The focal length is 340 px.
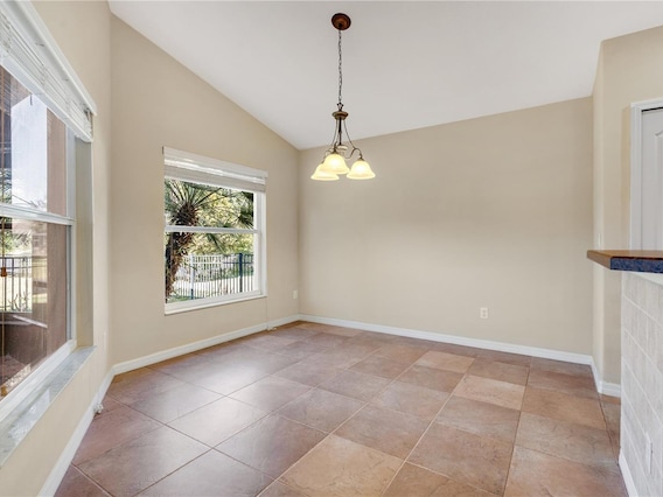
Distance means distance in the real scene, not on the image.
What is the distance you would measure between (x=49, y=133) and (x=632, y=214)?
3879 millimetres

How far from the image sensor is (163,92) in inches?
138

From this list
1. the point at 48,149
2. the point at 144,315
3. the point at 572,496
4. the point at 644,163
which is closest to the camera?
the point at 572,496

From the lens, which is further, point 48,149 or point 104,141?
point 104,141

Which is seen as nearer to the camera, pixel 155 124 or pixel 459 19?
pixel 459 19

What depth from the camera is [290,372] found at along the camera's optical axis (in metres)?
3.20

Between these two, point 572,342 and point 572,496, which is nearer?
point 572,496

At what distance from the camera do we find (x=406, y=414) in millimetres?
2399

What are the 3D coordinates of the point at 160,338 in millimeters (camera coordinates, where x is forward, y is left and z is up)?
(3538, 1716, -912)

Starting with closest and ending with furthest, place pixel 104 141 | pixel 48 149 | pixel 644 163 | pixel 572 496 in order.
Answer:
pixel 572 496 → pixel 48 149 → pixel 644 163 → pixel 104 141

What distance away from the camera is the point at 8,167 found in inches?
62.9

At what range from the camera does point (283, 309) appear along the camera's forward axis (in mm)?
4960

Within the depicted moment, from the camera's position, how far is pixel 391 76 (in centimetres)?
326

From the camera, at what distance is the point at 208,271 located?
413cm

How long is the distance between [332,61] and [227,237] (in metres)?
2.34

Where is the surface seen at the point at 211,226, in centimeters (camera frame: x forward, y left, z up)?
(412, 140, 25)

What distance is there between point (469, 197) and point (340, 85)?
183cm

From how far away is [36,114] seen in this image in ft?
6.07

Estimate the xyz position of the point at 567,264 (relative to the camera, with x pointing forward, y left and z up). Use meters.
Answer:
(3.27, -2.31, -0.15)

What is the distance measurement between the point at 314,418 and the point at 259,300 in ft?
7.95

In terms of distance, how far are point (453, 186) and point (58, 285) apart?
143 inches

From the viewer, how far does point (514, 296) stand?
3566mm

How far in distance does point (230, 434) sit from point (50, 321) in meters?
1.25
